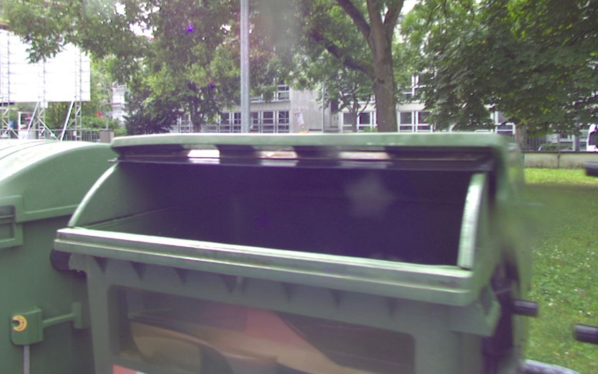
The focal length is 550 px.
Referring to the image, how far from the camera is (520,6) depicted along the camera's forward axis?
17.1 metres

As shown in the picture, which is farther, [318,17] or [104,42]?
[318,17]

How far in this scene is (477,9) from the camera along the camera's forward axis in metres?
17.5

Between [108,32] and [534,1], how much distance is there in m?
11.5

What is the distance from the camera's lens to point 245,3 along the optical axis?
6019 millimetres

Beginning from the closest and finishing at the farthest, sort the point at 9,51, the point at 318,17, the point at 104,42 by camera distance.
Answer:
the point at 104,42, the point at 318,17, the point at 9,51

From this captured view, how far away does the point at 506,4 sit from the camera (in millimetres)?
15450

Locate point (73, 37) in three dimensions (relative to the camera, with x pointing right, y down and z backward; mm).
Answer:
(-4408, -2810, -10143)

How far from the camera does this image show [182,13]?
9581mm

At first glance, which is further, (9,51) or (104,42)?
(9,51)

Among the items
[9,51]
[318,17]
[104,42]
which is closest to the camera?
[104,42]

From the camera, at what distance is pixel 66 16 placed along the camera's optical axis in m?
9.36

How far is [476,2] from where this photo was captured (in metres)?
18.8

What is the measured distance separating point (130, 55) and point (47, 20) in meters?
4.78

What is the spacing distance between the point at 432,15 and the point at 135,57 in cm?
1008

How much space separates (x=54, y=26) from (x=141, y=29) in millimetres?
3098

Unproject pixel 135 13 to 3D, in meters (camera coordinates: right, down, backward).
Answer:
(-2.82, -2.89, -9.00)

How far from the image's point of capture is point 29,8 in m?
8.62

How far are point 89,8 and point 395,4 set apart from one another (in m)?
7.01

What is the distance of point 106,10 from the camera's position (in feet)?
32.2

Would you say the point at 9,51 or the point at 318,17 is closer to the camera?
the point at 318,17

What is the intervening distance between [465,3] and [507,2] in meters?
3.78

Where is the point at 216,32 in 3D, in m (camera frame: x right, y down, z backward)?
(-2.12, -3.82, -13.70)
